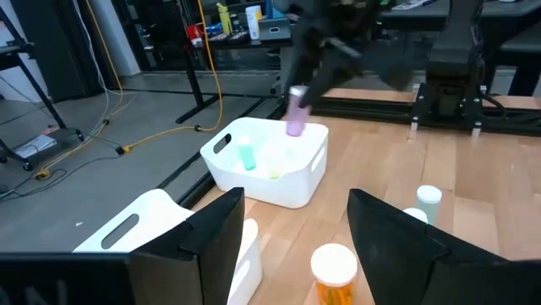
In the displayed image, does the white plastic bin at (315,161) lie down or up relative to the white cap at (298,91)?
Down.
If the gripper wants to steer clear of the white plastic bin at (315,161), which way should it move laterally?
Left.
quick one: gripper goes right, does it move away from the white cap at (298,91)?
No.
